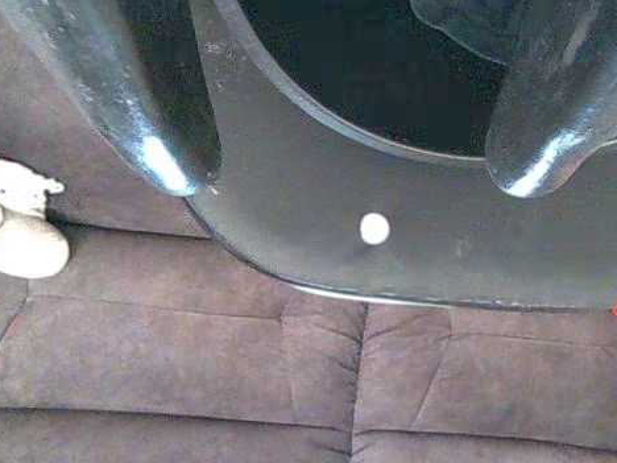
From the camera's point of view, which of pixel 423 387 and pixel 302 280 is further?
pixel 423 387

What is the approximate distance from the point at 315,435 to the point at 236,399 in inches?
5.83

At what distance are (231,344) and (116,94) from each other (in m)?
0.828

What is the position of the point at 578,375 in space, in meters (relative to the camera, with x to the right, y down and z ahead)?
(0.471, 0.251, 0.887)

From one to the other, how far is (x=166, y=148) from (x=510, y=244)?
30.6 centimetres

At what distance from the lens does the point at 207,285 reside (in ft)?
2.837

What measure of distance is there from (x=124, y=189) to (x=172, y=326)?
23.2cm

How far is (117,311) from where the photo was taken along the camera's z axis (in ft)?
2.767

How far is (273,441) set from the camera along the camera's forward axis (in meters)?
0.869

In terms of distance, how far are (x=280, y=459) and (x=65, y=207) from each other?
0.526 metres

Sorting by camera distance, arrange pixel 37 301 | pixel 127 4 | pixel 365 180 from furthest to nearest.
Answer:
pixel 37 301 → pixel 365 180 → pixel 127 4

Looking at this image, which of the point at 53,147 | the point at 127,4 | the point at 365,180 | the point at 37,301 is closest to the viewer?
the point at 127,4

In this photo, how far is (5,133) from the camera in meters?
0.684

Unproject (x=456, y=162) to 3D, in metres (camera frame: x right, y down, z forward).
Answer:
(0.091, -0.043, 0.317)

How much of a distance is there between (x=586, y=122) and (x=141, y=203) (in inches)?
31.40

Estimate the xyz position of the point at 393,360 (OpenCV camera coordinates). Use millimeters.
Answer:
(146, 221, 898)

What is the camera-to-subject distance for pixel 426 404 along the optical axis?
886 millimetres

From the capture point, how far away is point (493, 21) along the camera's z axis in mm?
301

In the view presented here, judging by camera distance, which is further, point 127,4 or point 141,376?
point 141,376

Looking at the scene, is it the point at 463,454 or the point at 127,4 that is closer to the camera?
the point at 127,4

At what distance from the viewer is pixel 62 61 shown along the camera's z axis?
63 mm

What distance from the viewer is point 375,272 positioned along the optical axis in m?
0.348

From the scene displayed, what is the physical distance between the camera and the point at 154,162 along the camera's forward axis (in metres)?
0.083
